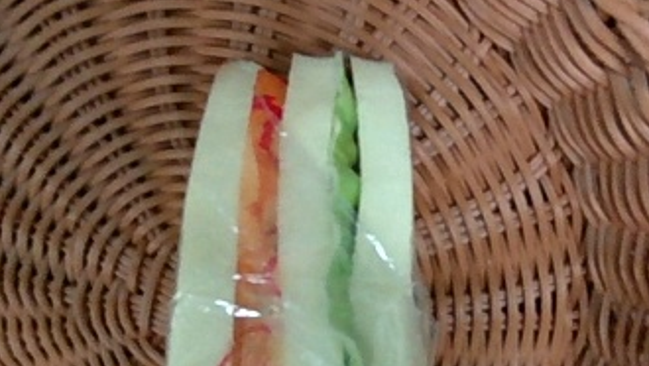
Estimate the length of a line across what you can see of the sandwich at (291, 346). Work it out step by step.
True span ≈ 4.7 cm
Edge pixels: (170, 341), (425, 352)
Apparent span = √((425 − 170)² + (352 − 341)²) = 255 px
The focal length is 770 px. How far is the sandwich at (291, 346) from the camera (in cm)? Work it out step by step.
Depth = focal length × true span / apparent span = 770 × 4.7 / 255 = 14.2 cm
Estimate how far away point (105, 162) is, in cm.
21.8
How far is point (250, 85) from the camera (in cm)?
17.8
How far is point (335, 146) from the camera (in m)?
0.166
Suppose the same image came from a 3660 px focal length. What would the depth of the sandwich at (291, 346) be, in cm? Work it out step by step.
Depth = focal length × true span / apparent span = 3660 × 4.7 / 255 = 67.5 cm
